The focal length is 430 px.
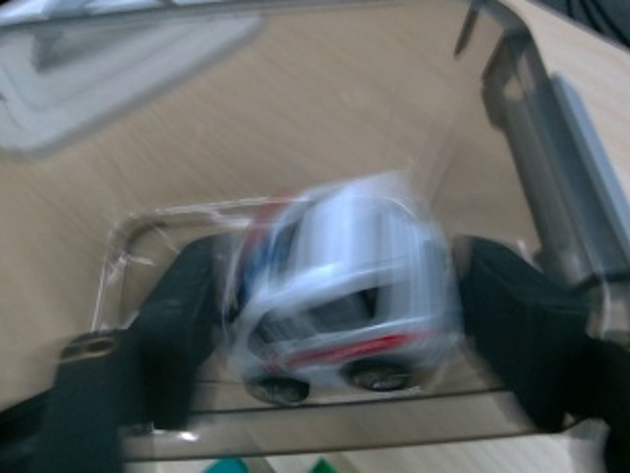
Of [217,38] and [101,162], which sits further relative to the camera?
[217,38]

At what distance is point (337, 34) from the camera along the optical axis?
34.6cm

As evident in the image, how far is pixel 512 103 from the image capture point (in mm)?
154

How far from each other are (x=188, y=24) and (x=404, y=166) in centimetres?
22.1

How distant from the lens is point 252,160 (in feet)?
0.963

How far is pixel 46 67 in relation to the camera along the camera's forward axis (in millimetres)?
331

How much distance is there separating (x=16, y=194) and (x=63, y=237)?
0.187 ft

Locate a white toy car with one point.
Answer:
(341, 274)

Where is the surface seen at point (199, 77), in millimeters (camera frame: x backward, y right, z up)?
(-330, -90, 124)

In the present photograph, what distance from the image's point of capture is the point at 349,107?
310 mm

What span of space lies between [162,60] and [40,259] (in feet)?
0.582

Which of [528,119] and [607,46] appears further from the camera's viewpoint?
[607,46]

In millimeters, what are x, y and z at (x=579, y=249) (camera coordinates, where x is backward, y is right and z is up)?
(-119, 73, -4)

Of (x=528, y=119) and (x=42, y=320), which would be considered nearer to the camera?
(x=528, y=119)

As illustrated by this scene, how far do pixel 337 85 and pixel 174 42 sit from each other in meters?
0.142

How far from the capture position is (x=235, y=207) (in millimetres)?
276

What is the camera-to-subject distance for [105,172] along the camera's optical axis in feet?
0.970

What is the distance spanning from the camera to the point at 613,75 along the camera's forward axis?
0.313 metres
